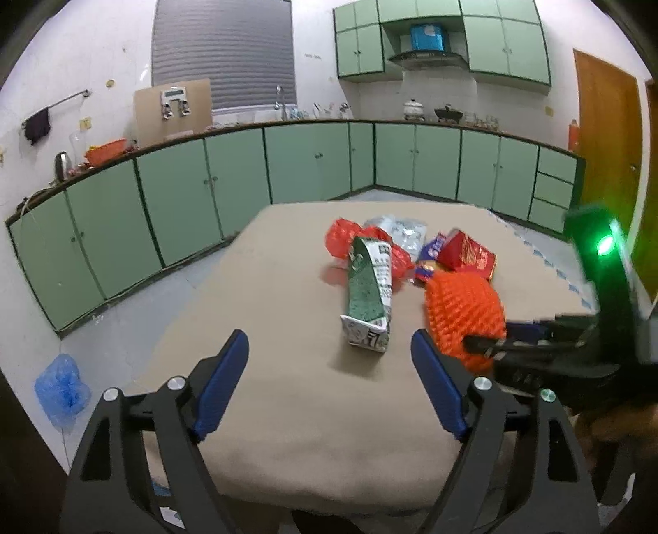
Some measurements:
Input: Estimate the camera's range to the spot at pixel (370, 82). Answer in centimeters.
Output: 259.9 cm.
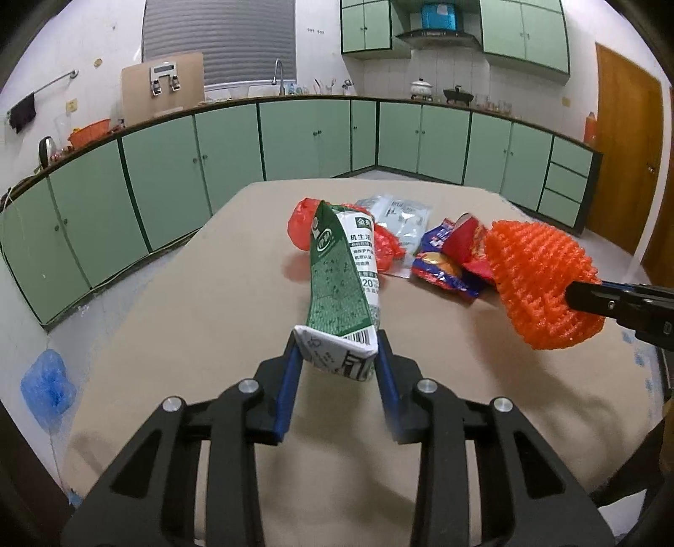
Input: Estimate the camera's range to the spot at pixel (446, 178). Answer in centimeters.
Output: 215.3 cm.
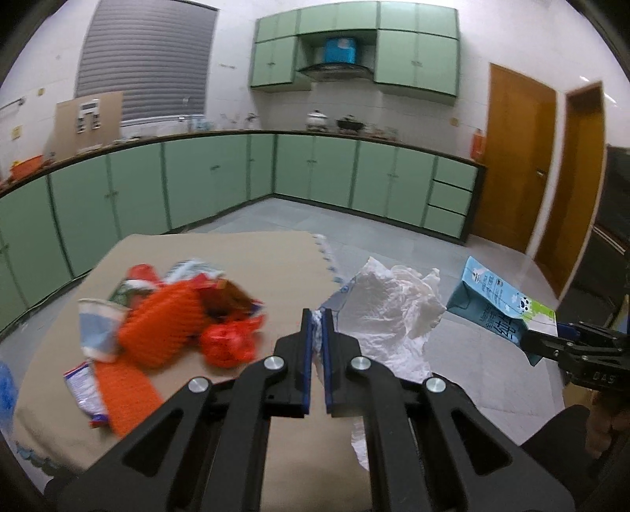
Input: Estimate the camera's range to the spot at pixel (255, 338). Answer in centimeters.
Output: 30.8 cm.
